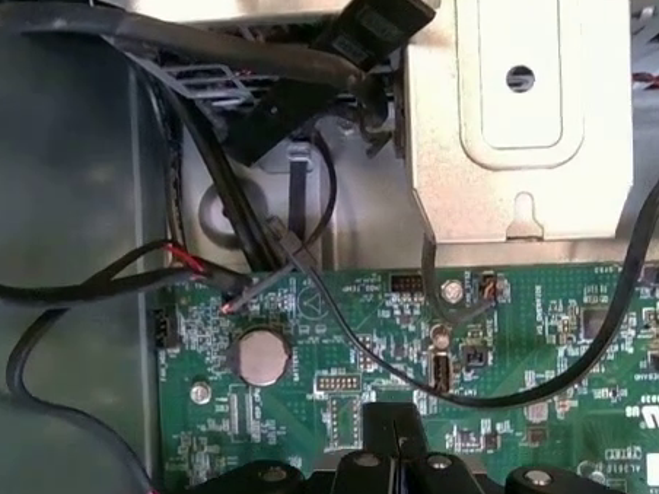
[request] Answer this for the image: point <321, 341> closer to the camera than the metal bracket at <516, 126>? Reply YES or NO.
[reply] NO
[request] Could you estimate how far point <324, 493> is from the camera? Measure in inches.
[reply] Its depth is about 4.2 in.
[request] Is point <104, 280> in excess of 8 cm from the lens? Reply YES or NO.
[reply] YES
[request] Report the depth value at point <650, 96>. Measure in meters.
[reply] 0.211 m, roughly.
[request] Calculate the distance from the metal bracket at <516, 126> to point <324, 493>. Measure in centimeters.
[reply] Roughly 8.5 cm.
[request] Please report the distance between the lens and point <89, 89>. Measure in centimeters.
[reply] About 18.1 cm from the camera.
